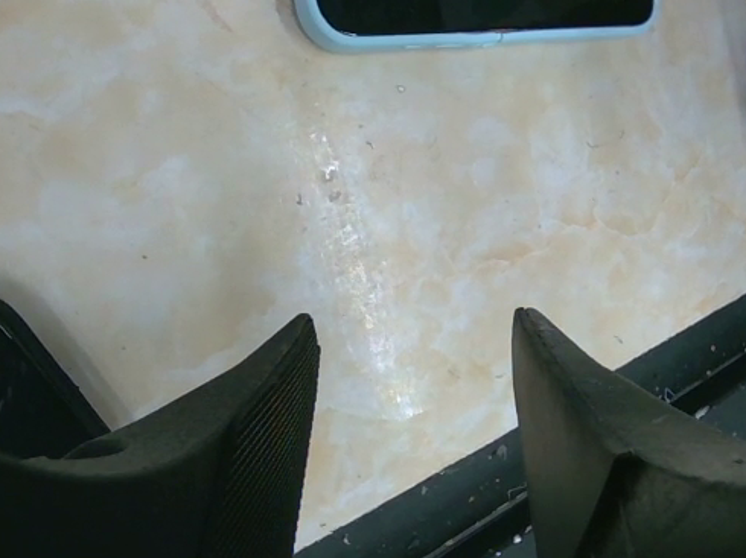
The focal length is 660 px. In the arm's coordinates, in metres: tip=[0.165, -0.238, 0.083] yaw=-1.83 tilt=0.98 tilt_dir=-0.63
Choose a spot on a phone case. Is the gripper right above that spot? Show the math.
Phone case: pixel (332, 41)
Spot straight below the gripper: (311, 302)
Offset right in the image ≈ 0.002 m
Offset up in the image ≈ 0.081 m
Image right, in the arm's axes = (cos(yaw), sin(yaw)) = (cos(-1.83), sin(-1.83)) = (-0.256, -0.967)
Image up, in the arm's axes = (-sin(yaw), cos(yaw)) = (0.967, -0.256)
Move = offset right × image right + offset up × image up = 0.002 × (-0.256, -0.967) + 0.081 × (0.967, -0.256) = (0.078, -0.023) m
New position = tip + move = (0.165, -0.238) + (0.078, -0.023) = (0.243, -0.261) m
Distance to move = √(0.078² + (-0.023)²) = 0.081 m
Lined up (within 0.02 m)? 0.081 ≥ 0.02, so no
